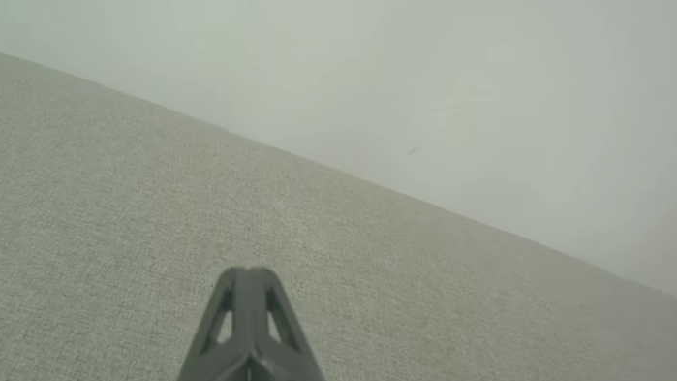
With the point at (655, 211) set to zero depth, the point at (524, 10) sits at -163 mm.
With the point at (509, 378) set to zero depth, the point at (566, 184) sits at 474 mm.
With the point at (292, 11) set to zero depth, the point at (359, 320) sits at -334 mm.
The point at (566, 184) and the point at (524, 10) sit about 263 mm from each other.
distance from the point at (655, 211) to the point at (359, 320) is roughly 710 mm
